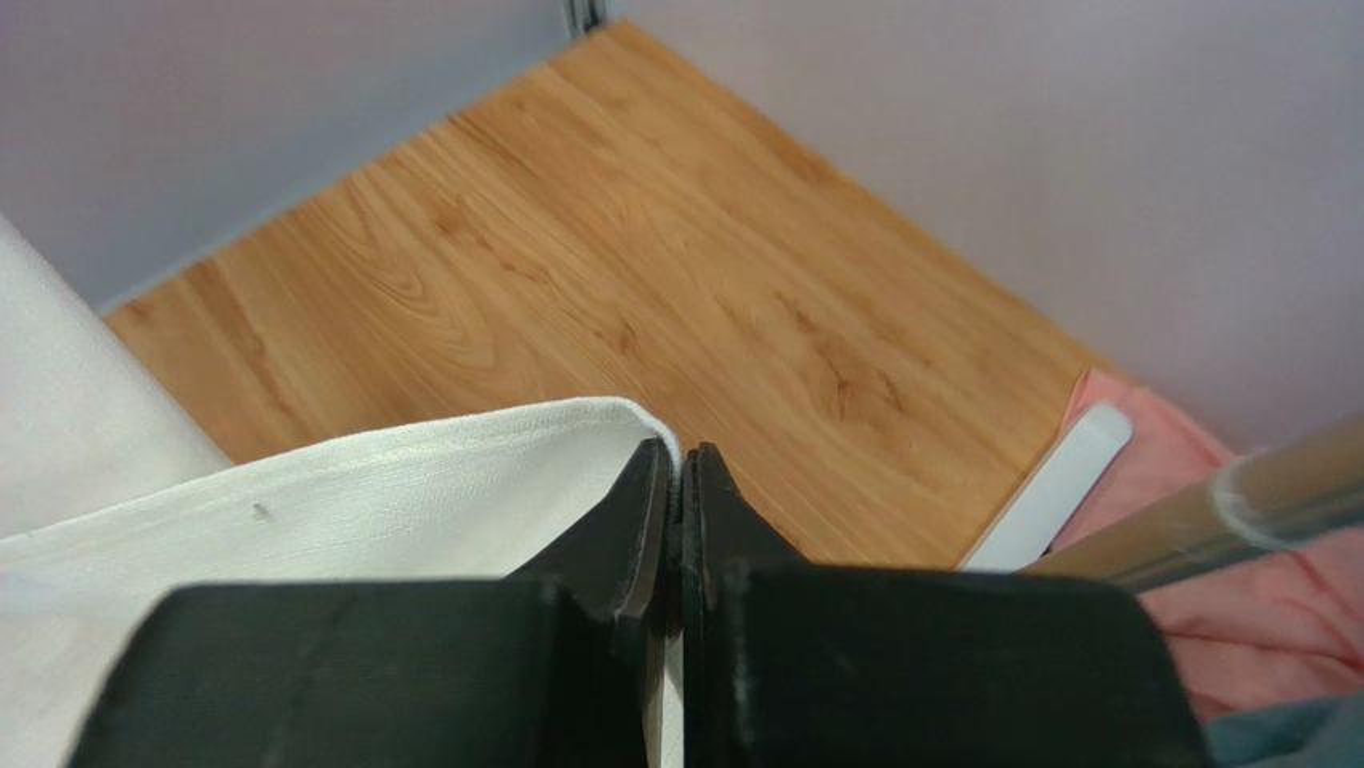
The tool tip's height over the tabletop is 31 centimeters.
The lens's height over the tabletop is 45 centimeters.
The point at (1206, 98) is 22 centimeters above the tabletop.
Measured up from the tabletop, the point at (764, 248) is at 0 centimeters.
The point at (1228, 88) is 22 centimeters above the tabletop.
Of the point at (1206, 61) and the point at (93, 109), the point at (93, 109) is lower.
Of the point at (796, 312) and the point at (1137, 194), the point at (796, 312) is lower.
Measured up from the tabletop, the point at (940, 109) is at 13 centimeters.
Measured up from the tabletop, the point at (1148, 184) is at 16 centimeters.
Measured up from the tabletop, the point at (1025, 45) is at 20 centimeters.
